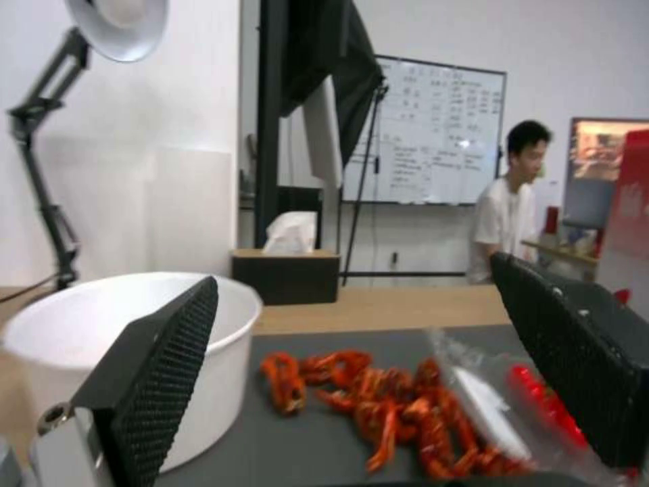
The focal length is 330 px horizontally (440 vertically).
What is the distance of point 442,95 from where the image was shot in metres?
2.656

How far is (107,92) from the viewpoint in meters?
0.633

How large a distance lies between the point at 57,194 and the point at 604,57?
4.116 meters

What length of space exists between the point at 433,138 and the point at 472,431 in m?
2.618

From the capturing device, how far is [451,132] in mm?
2730

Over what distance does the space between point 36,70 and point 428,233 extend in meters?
2.854

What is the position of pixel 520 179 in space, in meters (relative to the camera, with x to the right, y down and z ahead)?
(1.141, -0.291, 1.900)

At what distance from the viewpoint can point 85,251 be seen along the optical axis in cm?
66.0

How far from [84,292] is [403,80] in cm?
257.4

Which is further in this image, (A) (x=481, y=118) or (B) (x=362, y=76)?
(A) (x=481, y=118)

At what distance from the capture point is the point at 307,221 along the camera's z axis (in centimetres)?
70.8

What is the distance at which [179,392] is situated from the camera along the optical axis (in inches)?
3.63

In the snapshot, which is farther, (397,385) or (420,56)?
(420,56)

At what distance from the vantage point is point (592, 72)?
301.7 cm

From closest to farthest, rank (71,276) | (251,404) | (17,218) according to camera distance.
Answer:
1. (251,404)
2. (71,276)
3. (17,218)

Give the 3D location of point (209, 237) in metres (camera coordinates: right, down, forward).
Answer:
(-0.236, -0.013, 0.678)

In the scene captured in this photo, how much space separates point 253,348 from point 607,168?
1.589 meters

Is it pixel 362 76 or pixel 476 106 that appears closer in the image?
pixel 362 76

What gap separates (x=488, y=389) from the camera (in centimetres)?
40.3

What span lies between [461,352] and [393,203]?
2345mm

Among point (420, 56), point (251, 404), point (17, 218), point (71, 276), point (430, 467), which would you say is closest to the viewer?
point (430, 467)

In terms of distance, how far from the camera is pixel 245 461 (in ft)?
0.991

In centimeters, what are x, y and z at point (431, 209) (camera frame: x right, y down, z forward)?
(97.8, -25.1, 298.9)
